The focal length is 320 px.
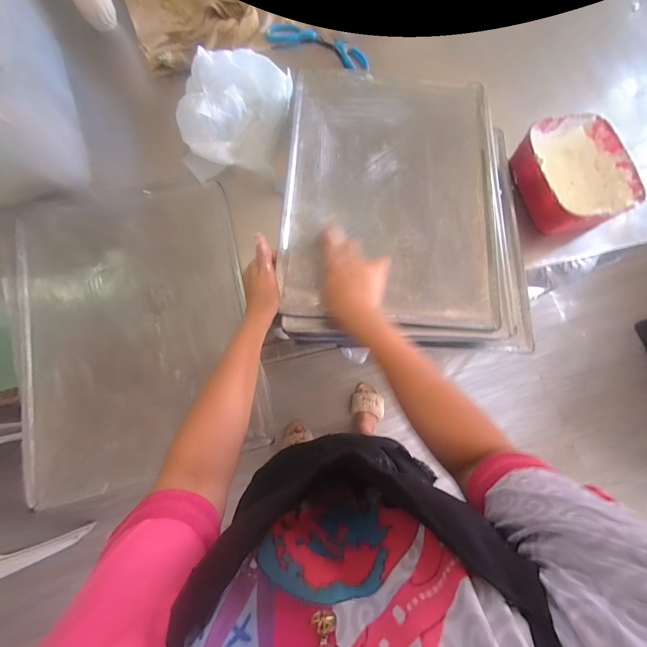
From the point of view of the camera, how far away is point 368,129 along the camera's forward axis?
1.756 ft

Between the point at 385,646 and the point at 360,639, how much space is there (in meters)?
0.01

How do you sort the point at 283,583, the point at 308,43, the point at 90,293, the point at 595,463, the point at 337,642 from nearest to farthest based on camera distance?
the point at 337,642 < the point at 283,583 < the point at 90,293 < the point at 308,43 < the point at 595,463

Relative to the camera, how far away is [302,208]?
1.596 feet

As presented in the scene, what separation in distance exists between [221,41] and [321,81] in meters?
0.25

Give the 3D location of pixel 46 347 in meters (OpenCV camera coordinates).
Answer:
(-0.416, 0.035, 0.475)

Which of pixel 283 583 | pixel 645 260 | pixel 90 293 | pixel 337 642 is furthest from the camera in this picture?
pixel 645 260

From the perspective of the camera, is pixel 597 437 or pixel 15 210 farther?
pixel 597 437

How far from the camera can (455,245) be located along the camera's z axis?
1.594ft

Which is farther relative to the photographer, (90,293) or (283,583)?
(90,293)

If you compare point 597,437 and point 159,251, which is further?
point 597,437

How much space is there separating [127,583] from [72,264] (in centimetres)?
48.5

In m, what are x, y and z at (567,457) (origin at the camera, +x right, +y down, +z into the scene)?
(0.995, 0.545, 1.292)

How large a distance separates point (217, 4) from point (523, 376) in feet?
5.15

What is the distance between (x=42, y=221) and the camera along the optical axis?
0.52m

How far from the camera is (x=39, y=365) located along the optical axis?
46.6 cm

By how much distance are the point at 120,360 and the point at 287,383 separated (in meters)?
0.80

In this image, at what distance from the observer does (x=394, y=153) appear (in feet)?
1.73

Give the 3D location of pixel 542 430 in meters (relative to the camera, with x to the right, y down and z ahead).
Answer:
(0.926, 0.454, 1.339)

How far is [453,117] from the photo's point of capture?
1.762 ft

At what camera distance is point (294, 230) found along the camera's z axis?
0.48 metres

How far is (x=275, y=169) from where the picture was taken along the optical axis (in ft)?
1.84

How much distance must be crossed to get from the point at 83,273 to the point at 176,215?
0.17m
